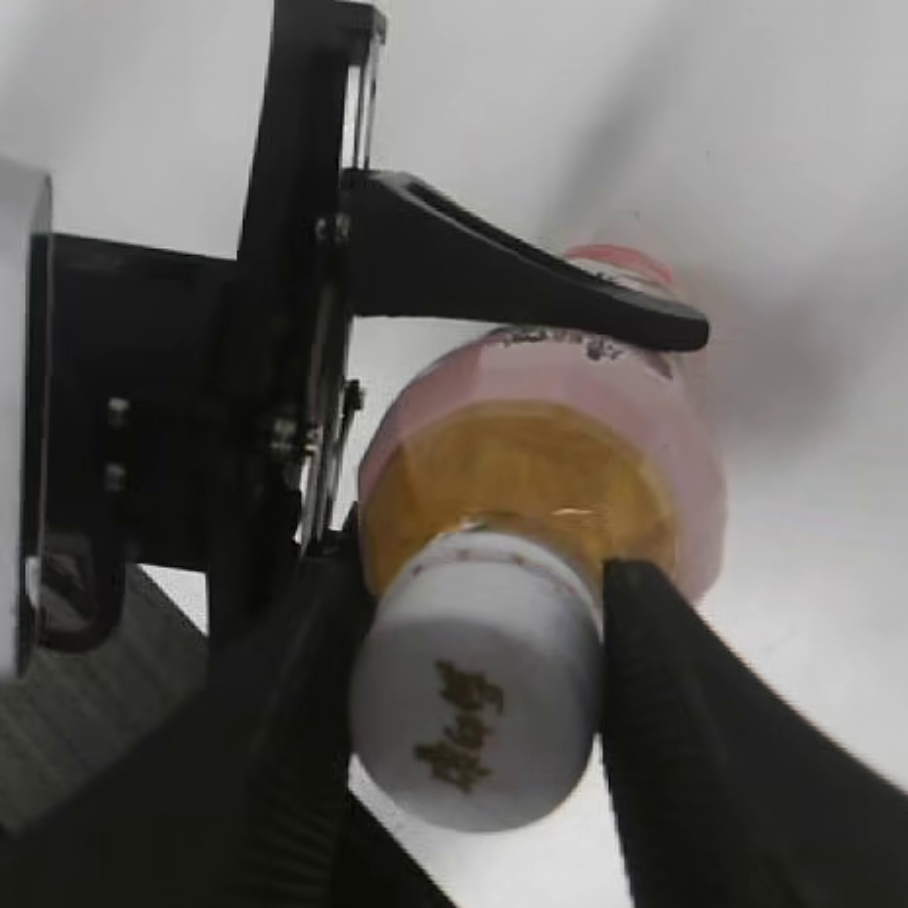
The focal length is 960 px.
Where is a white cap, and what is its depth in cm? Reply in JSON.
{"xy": [476, 680], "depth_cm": 9.9}
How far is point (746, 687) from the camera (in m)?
0.088
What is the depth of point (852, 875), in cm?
6.1
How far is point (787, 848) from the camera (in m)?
0.064
